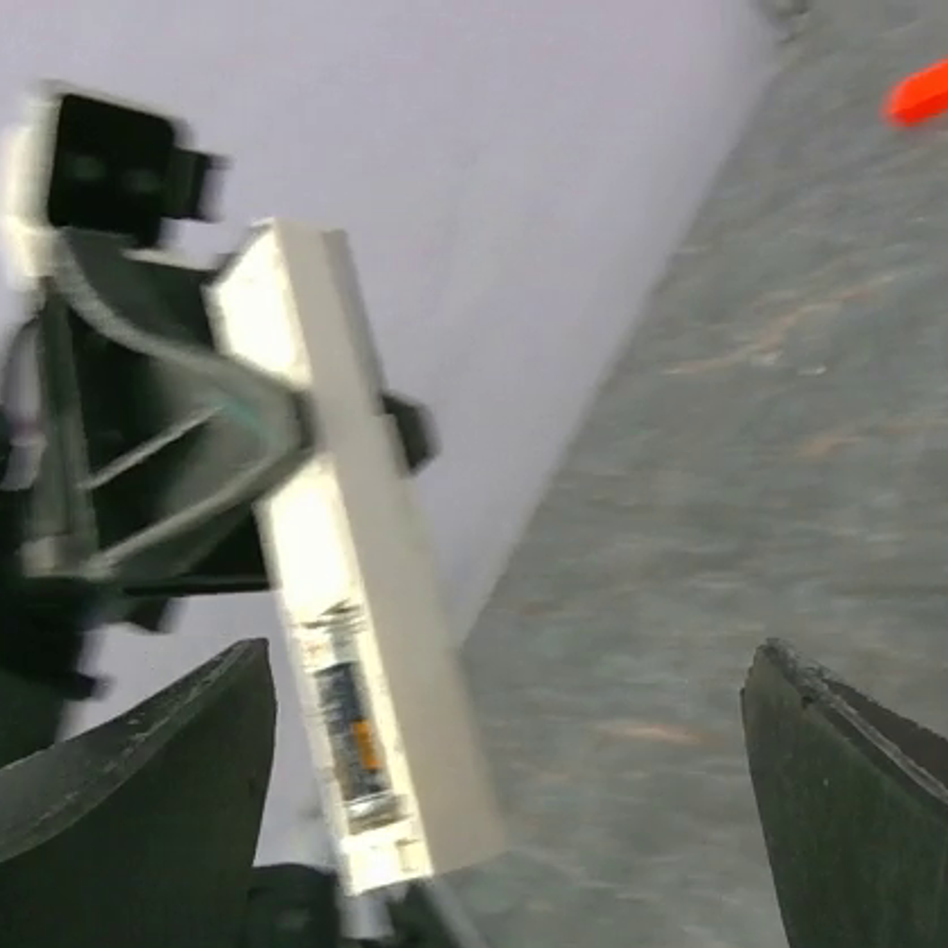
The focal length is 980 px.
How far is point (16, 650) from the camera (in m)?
0.346
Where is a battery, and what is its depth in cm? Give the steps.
Location: (367, 797)
Edge pixels: (327, 614), (371, 824)
Span in the image = sqrt((371 - 327)^2 + (824 - 614)^2) = 215 px
Physical span: about 4.4 cm
Depth = focal length * physical span / span in the image = 980 * 4.4 / 215 = 20.1 cm
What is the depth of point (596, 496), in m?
0.683
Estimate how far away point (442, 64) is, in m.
0.732
